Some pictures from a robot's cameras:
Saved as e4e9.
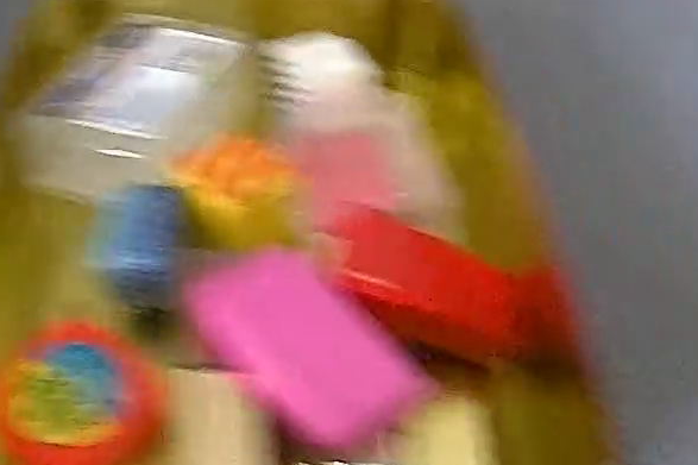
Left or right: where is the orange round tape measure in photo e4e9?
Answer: Left
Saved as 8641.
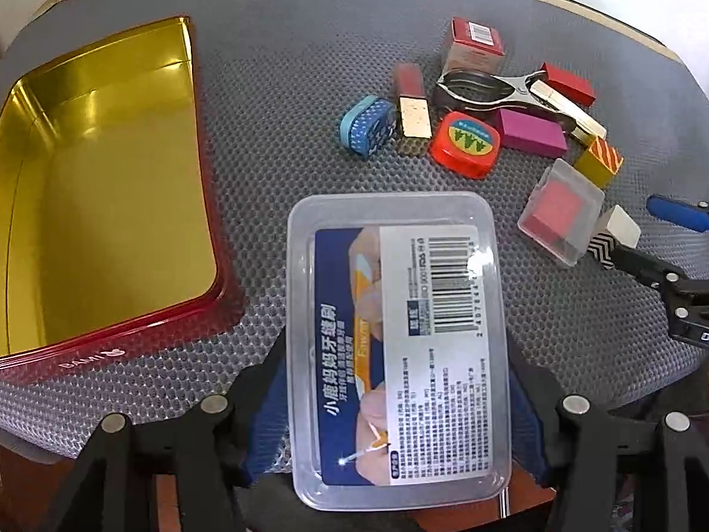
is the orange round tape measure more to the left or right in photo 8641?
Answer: Right
